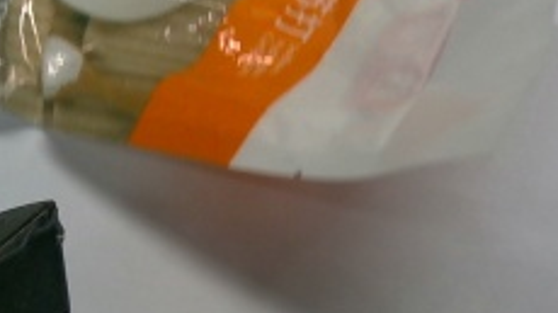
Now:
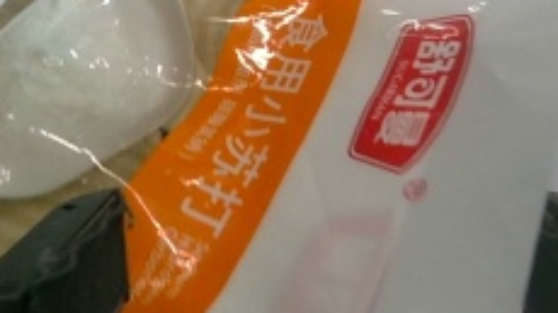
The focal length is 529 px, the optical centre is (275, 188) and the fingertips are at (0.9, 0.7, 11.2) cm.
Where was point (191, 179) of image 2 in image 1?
[279, 9]
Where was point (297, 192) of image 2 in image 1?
[368, 10]
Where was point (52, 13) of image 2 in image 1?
out of view
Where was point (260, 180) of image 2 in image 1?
[336, 8]
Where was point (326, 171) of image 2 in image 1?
out of view
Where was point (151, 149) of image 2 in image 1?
out of view
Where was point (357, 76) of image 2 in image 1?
out of view
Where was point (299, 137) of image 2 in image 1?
out of view
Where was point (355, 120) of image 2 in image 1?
out of view
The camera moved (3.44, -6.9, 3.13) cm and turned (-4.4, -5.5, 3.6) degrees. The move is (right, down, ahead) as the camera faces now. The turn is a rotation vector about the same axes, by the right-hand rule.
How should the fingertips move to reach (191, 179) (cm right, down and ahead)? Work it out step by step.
Same point in image 1: (279, 9)
Lens distortion: small
Corrected for the turn = (279, 9) rotated by (4.4, 5.5, -3.6) degrees = (318, -40)
Parallax in y = -40 − 179 = -219 px
Pixels from centre = -40 − 188 = -228 px
Depth = (focal length × move down − pixels from centre × move ahead) ÷ parallax = (529 × (-6.9) − (-228) × 3.13) ÷ (-219) = (-3650.1 − (-713.64)) ÷ (-219) = -2936.46 ÷ (-219) = 13.4 cm
Right of the camera = (x − centre x) × depth ÷ focal length = (191 − 275) × 13.4 ÷ 529 = -2.1 cm
Down from the camera = (y − centre y) × depth ÷ focal length = (179 − 188) × 13.4 ÷ 529 = -0.2 cm
Offset = (right, down, depth) − fingertips = (-2.1, -0.2, 13.4) − (0.9, 0.7, 11.2) = (-3.0, -0.9, 2.2) cm
Between the fingers? no
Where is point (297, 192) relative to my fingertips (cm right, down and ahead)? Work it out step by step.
Same point in image 1: (368, 10)
Lens distortion: small
Corrected for the turn = (368, 10) rotated by (4.4, 5.5, -3.6) degrees = (412, -48)
Parallax in y = -48 − 192 = -240 px
Pixels from centre = -48 − 188 = -236 px
Depth = (focal length × move down − pixels from centre × move ahead) ÷ parallax = (529 × (-6.9) − (-236) × 3.13) ÷ (-240) = (-3650.1 − (-738.68)) ÷ (-240) = -2911.42 ÷ (-240) = 12.1 cm
Right of the camera = (x − centre x) × depth ÷ focal length = (297 − 275) × 12.1 ÷ 529 = 0.5 cm
Down from the camera = (y − centre y) × depth ÷ focal length = (192 − 188) × 12.1 ÷ 529 = 0.1 cm
Offset = (right, down, depth) − fingertips = (0.5, 0.1, 12.1) − (0.9, 0.7, 11.2) = (-0.4, -0.6, 0.9) cm
Between the fingers? maybe
